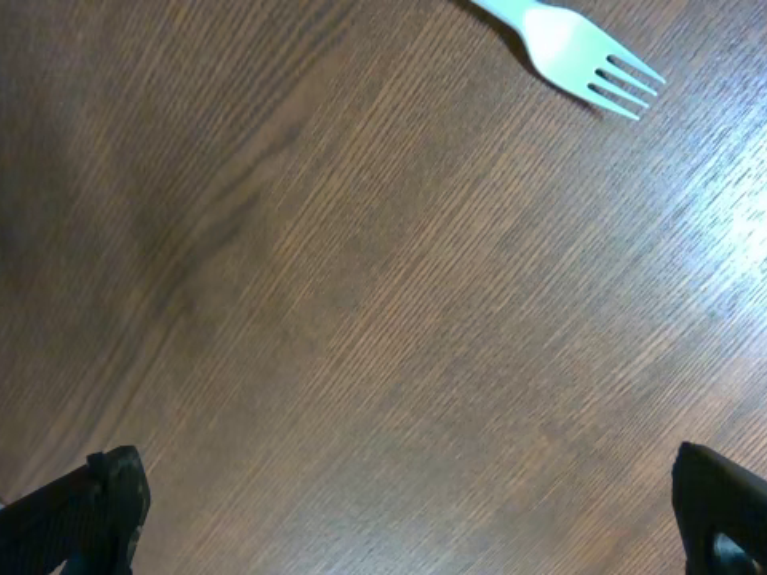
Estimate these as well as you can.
To line the gripper up with the white plastic fork located at (572, 50) in its own frame, it must move 71 mm up.
To line up with the white plastic fork located at (572, 50), the gripper must shift right.
The white plastic fork located at (572, 50) lies ahead of the gripper tips, along the gripper axis, by 152 mm.
